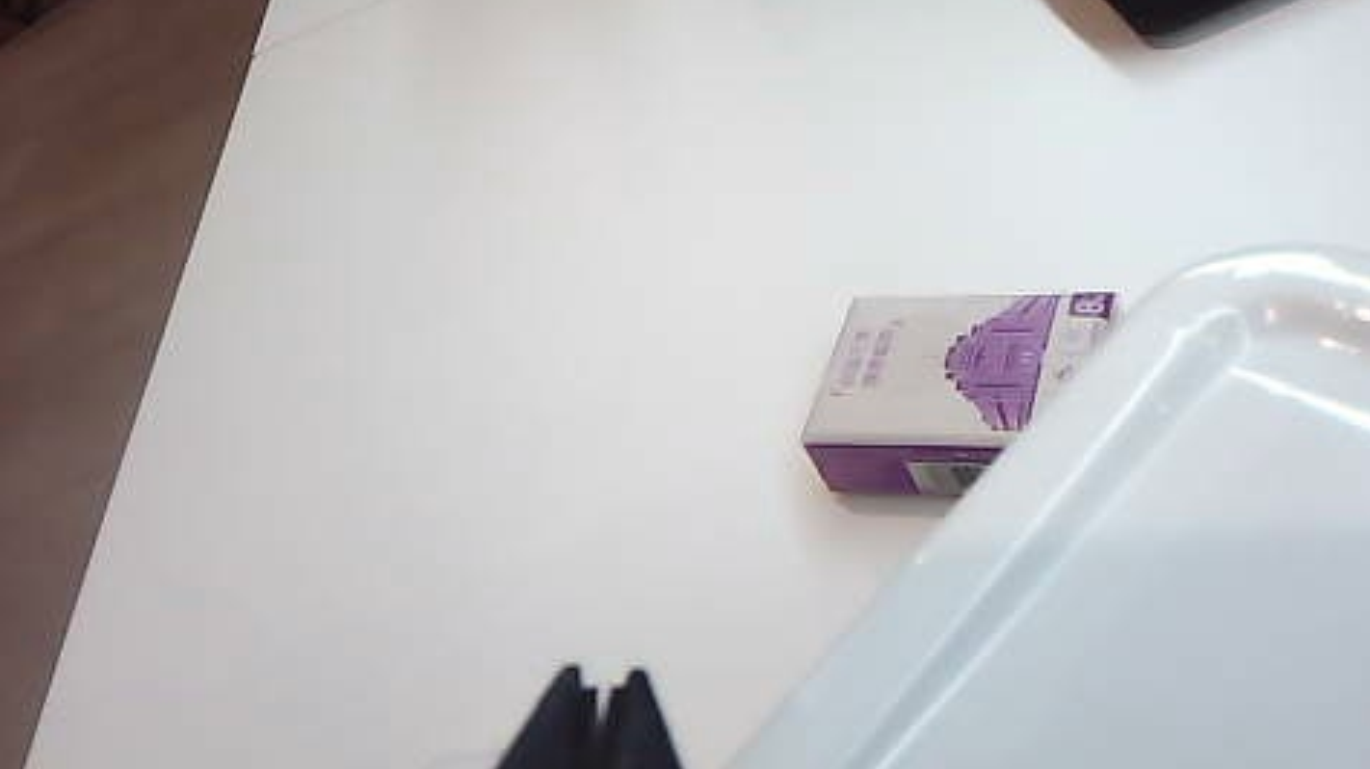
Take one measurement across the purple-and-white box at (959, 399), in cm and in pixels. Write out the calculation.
Real size ≈ 5.2 cm
Edges: (957, 299), (962, 490)
Apparent size = √((962 − 957)² + (490 − 299)²) = 191 px
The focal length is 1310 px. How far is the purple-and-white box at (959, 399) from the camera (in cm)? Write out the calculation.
Depth = focal length × real size / apparent size = 1310 × 5.2 / 191 = 35.7 cm
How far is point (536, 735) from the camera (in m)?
0.089
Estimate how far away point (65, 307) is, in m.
2.382
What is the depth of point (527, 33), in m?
0.677
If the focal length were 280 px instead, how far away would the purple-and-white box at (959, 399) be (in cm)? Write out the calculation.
Depth = focal length × real size / apparent size = 280 × 5.2 / 191 = 7.6 cm
